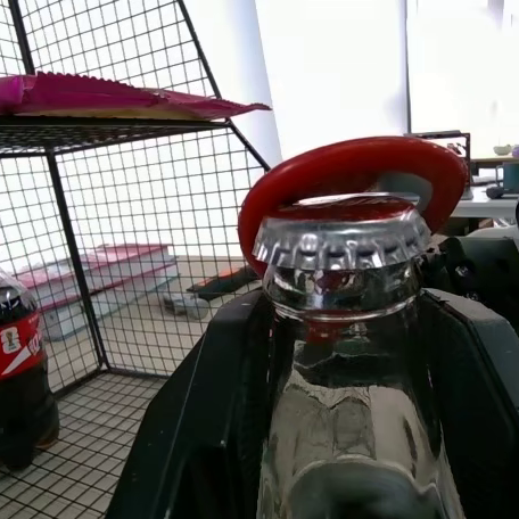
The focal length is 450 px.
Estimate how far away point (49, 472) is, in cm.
29.8
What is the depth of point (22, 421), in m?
0.302
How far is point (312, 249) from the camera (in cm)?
7.9
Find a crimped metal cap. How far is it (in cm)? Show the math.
Location: (361, 230)
Endpoints: (256, 240), (427, 226)
Span in pixels = sqrt((427 - 256)^2 + (240 - 226)^2) = 172 px
Physical span: about 3.2 cm
Depth = focal length * physical span / span in pixels = 450 * 3.2 / 172 = 8.4 cm
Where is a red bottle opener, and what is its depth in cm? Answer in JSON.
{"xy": [351, 165], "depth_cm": 7.5}
